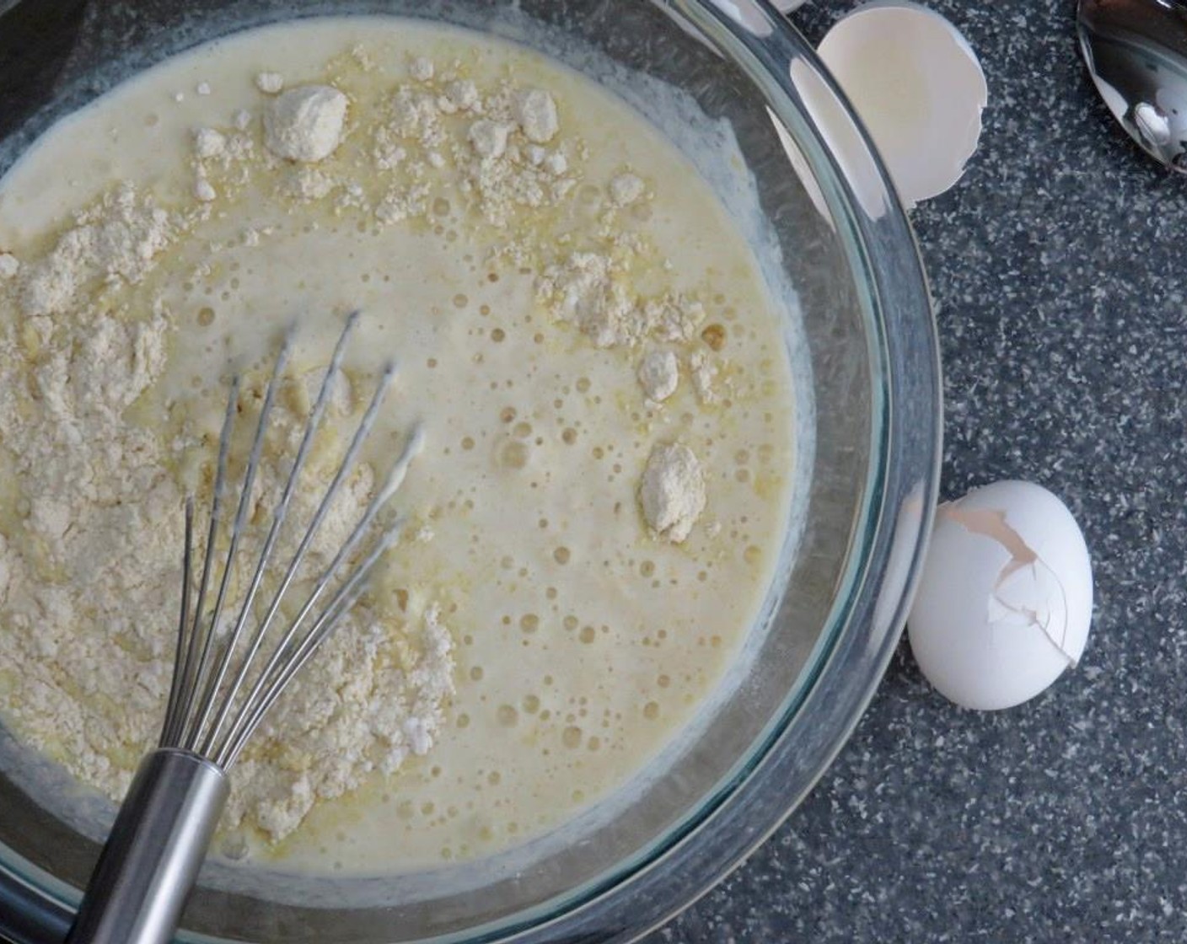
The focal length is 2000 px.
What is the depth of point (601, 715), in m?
0.485
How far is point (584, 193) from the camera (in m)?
0.482
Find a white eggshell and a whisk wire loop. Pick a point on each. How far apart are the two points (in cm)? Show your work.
White eggshell: pixel (1002, 598), depth ≈ 48.2 cm
Whisk wire loop: pixel (239, 647), depth ≈ 47.5 cm
Gap in the image plane ≈ 18.3 cm
Depth gap = 48.2 - 47.5 = 0.7 cm
Distance = sqrt(gap in the image plane^2 + depth gap^2) = sqrt(18.3^2 + 0.7^2) = 18.3 cm
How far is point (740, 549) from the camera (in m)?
0.488
